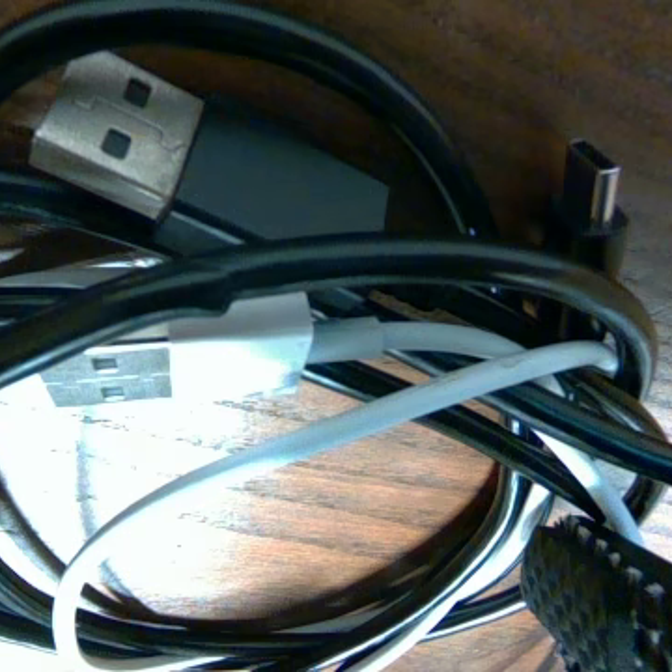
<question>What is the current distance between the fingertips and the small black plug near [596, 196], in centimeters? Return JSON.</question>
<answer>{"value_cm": 7.0}</answer>
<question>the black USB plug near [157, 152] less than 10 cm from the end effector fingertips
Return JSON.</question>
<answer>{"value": true}</answer>
